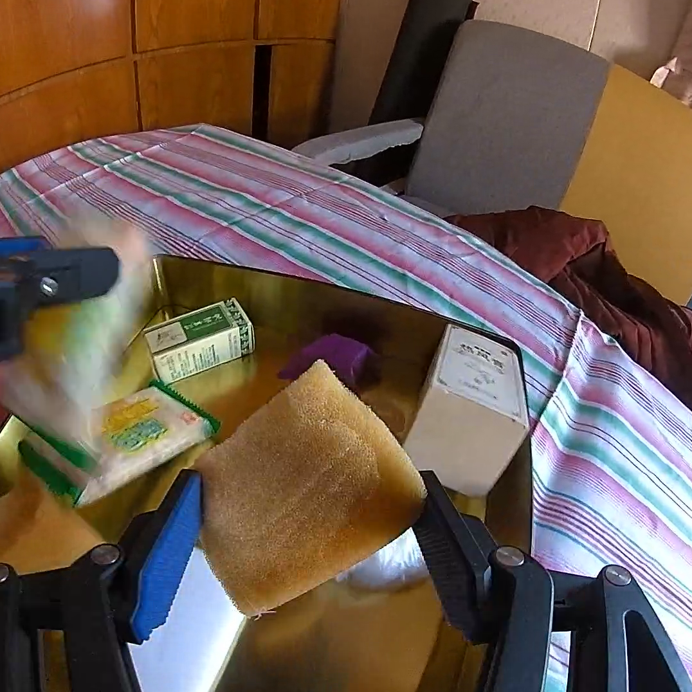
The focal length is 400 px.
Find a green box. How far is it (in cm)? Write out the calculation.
Location: (202, 340)
Edges: (152, 360), (250, 321)
Apparent size = sqrt((250 - 152)^2 + (360 - 321)^2) = 105 px
True size: about 6.9 cm
Depth = focal length * true size / apparent size = 400 * 6.9 / 105 = 26.3 cm
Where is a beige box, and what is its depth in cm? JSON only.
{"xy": [475, 411], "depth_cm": 16.3}
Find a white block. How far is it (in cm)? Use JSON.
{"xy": [186, 642], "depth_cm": 13.9}
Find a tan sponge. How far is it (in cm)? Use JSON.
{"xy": [308, 488], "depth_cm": 10.7}
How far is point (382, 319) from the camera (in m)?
0.261
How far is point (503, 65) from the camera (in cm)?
61.1
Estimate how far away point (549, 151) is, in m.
0.640
